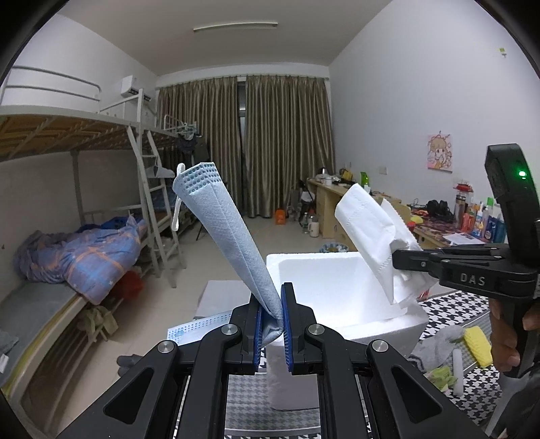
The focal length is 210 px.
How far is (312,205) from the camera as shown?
3186mm

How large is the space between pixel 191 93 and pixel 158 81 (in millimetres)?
874

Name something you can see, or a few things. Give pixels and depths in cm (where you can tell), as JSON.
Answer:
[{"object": "grey cloth", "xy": [435, 348]}, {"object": "open white foam box", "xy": [341, 280], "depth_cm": 31.8}, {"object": "yellow sponge", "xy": [478, 346]}, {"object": "blue surgical mask", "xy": [226, 236], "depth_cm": 9.0}]

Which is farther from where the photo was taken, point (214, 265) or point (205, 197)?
point (214, 265)

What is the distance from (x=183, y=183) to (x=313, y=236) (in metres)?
2.92

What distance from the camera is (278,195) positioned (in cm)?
382.1

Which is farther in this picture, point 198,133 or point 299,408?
point 198,133

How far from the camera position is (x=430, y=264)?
0.14 meters

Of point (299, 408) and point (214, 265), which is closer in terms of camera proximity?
point (299, 408)

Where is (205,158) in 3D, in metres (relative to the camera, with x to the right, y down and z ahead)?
(-1.156, -1.340, 3.343)

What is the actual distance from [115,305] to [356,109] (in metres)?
3.64

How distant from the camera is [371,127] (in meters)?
2.18

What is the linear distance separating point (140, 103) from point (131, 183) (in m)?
1.72

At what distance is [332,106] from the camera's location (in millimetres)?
3293

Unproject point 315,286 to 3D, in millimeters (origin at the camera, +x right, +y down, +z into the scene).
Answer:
(70, 81, 320)

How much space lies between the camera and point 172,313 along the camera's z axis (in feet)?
4.59

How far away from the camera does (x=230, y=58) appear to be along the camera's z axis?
2.70 metres

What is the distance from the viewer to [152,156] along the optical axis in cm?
156.8
